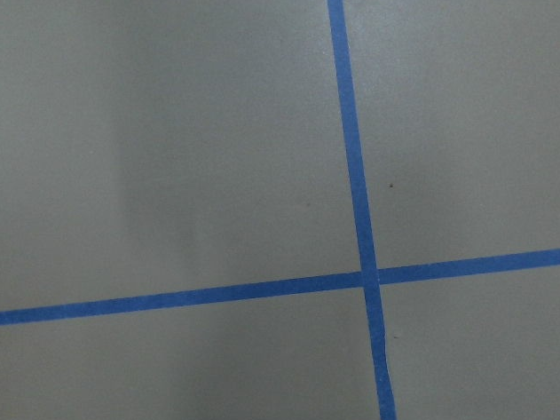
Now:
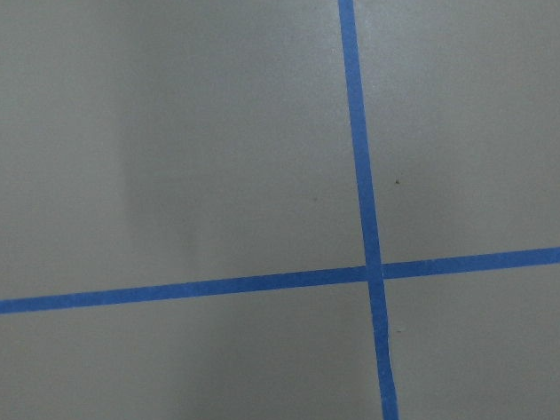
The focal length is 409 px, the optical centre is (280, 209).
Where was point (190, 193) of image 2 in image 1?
[182, 200]
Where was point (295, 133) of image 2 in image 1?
[286, 138]
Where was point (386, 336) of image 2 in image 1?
[383, 342]
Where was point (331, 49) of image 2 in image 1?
[322, 52]
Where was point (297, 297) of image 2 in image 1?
[292, 304]
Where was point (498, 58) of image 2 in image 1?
[491, 57]
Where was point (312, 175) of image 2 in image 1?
[305, 180]
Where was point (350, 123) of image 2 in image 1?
[342, 127]
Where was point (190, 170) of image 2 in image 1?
[181, 178]
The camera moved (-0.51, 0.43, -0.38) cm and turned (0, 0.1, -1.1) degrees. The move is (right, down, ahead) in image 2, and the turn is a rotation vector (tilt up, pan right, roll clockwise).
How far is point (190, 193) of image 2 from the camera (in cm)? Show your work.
In image 1: (182, 200)
Lens distortion: small
Without the rotation = (182, 200) rotated by (0, -0.1, 1.1) degrees = (181, 198)
Shift in x = 181 - 190 = -9 px, too small to triangulate
Depth ≈ 28.6 cm
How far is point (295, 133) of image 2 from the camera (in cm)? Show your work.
In image 1: (286, 138)
Lens distortion: small
Without the rotation = (286, 138) rotated by (0, -0.1, 1.1) degrees = (287, 138)
Shift in x = 287 - 295 = -8 px, too small to triangulate
Depth ≈ 28.1 cm
